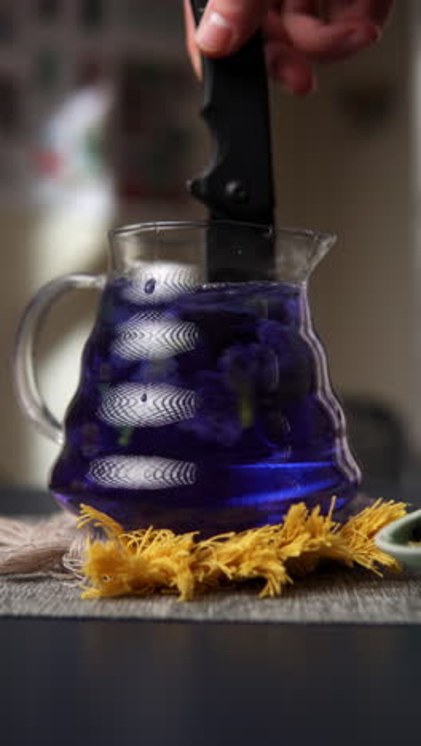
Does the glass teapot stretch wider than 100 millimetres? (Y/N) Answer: Y.
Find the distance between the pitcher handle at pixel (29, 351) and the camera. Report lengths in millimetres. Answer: 636
